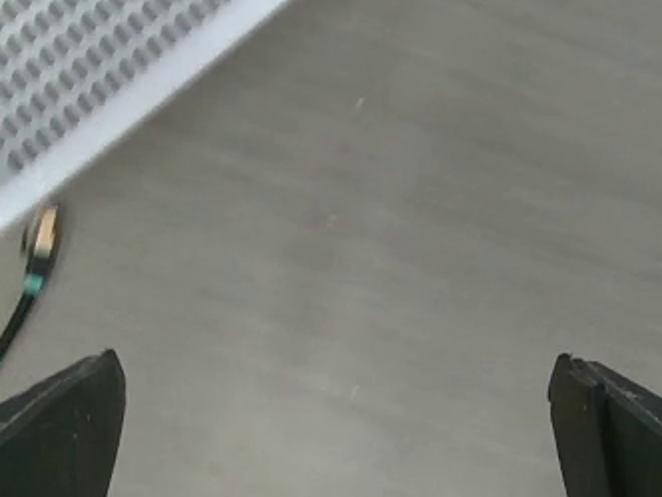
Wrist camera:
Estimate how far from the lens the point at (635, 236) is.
The camera is 41.3 cm from the point at (635, 236).
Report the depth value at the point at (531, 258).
41.4 cm from the camera.
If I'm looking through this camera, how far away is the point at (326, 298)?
It's 41.6 cm away.
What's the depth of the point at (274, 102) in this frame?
41.9 cm from the camera.
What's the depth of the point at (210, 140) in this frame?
Roughly 41.9 cm.
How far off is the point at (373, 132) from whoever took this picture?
Approximately 41.7 cm.
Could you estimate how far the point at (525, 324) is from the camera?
About 41.4 cm.
